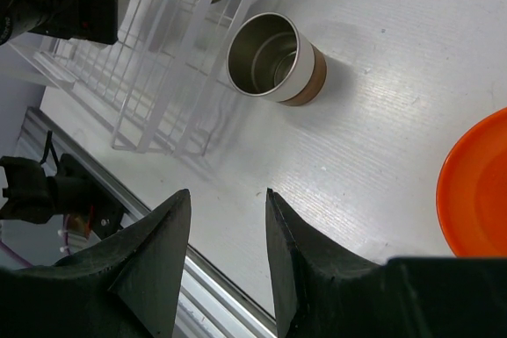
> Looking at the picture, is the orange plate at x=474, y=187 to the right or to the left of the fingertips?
right
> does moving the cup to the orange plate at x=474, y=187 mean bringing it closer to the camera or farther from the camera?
closer
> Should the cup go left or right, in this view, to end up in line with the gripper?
left
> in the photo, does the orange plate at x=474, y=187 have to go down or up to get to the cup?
up
